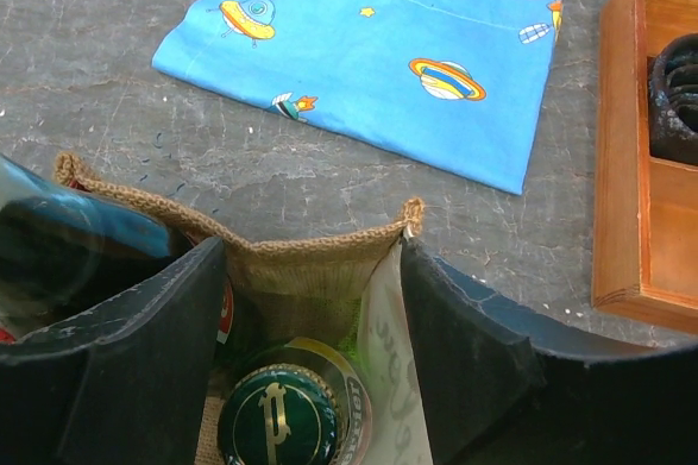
The wooden tray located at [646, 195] is located 23 cm from the end effector's fingertips.
